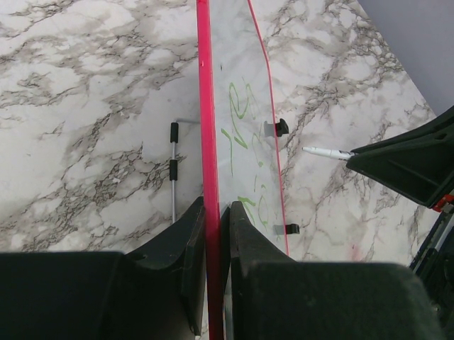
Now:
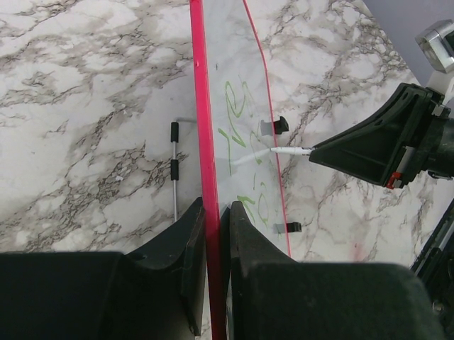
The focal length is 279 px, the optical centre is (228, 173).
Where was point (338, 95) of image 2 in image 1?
[334, 97]
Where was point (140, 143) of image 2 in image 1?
[138, 145]
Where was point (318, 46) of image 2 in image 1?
[315, 48]
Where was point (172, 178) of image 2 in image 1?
[170, 179]
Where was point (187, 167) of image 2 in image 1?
[185, 169]
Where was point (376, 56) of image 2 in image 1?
[372, 58]
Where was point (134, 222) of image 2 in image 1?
[131, 225]
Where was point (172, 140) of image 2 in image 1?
[172, 141]
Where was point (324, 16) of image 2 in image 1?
[321, 18]
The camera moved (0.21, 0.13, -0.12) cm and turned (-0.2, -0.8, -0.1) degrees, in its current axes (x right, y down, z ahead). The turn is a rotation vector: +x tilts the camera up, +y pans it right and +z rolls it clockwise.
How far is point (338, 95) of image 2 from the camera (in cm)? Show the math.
In image 1: (334, 97)
Lens distortion: small
With the camera's turn undone = (334, 97) rotated by (0.2, 0.8, 0.1) degrees = (339, 96)
Disparity in x = 339 - 338 = 1 px, too small to triangulate
Estimated depth ≈ 50.8 cm
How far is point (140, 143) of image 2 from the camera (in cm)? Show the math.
In image 1: (138, 145)
Lens distortion: small
With the camera's turn undone = (138, 145) rotated by (0.2, 0.8, 0.1) degrees = (142, 144)
Disparity in x = 142 - 140 = 2 px, too small to triangulate
Estimated depth ≈ 35.1 cm
